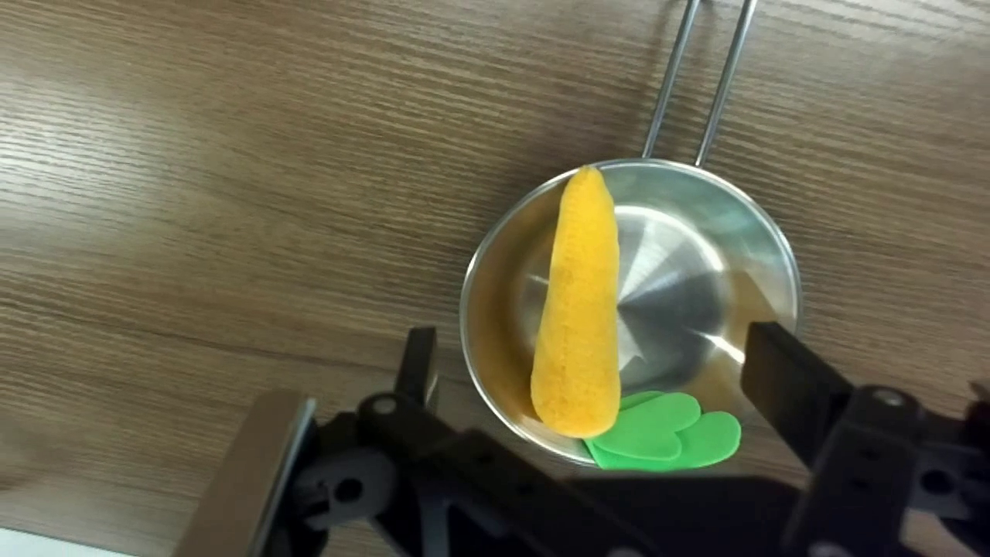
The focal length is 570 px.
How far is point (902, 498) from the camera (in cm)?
8.4
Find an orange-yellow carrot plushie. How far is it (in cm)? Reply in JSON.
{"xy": [577, 326], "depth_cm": 19.6}
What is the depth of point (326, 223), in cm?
26.5
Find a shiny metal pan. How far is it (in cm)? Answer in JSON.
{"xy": [697, 216], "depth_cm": 23.8}
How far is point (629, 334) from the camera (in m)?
0.256
